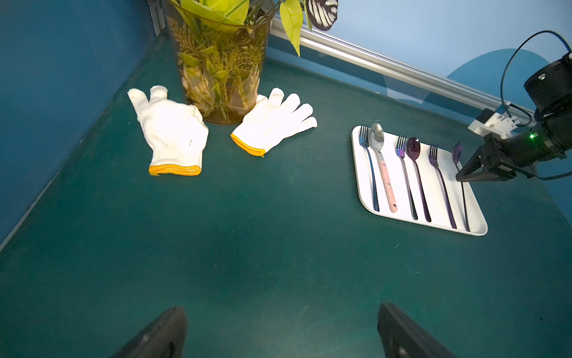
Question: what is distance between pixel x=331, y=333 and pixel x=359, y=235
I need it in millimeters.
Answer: 144

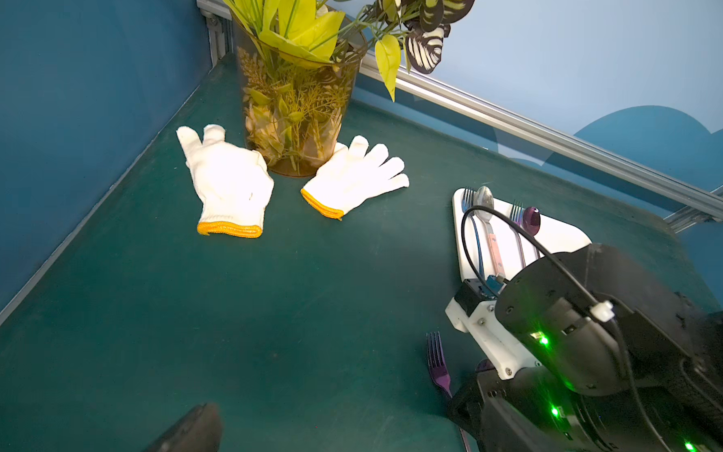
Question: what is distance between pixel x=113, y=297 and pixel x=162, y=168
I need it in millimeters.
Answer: 166

